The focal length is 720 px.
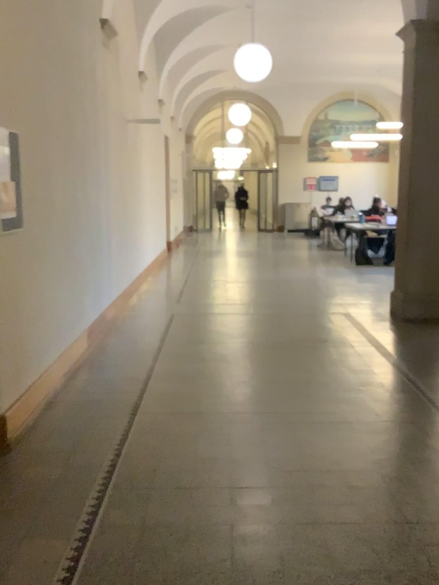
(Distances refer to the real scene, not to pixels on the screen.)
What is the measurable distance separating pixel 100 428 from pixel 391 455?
177cm

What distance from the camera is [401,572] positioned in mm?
2807

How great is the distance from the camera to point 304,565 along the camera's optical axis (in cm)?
286

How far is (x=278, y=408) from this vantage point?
189 inches

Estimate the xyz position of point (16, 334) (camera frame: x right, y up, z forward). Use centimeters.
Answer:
(-120, -25, 432)

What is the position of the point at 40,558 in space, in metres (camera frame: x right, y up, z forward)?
(-0.72, -1.08, 2.94)

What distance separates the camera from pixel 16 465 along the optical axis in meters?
3.90

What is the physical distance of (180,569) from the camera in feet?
9.34

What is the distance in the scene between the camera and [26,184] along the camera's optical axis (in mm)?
4529

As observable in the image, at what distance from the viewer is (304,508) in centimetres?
337

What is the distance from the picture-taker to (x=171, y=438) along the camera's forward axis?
4285mm

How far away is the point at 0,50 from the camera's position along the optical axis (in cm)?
397

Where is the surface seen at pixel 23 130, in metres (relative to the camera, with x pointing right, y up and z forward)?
(-1.20, 0.99, 4.43)
